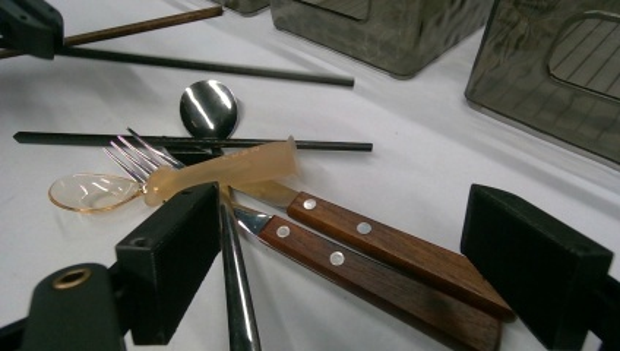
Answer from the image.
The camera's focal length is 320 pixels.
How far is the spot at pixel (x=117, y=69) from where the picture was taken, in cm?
27 cm

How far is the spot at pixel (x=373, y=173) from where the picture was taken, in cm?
17 cm

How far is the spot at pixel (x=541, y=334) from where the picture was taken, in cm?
7 cm

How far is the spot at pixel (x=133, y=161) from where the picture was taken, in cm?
19 cm

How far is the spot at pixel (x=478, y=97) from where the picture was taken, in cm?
18 cm

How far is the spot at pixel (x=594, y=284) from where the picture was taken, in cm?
6 cm

